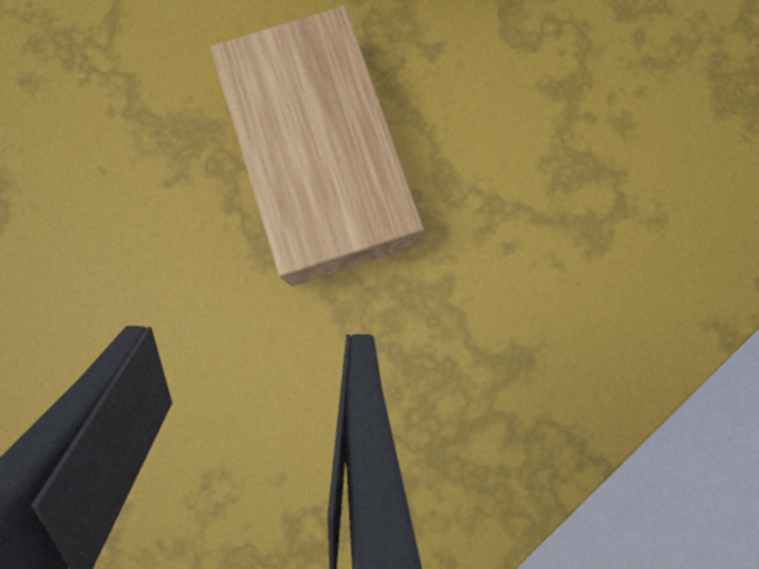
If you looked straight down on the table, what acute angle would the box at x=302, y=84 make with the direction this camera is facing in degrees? 14
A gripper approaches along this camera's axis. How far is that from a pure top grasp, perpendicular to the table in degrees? 9
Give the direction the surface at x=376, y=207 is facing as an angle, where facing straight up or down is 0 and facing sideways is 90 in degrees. 0
